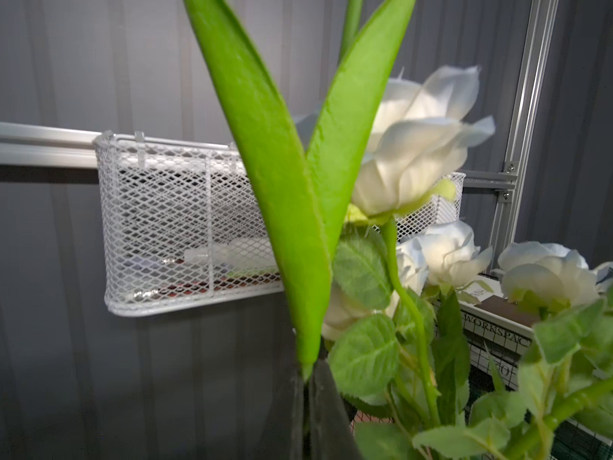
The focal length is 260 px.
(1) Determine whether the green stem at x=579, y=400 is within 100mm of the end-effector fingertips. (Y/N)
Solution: N
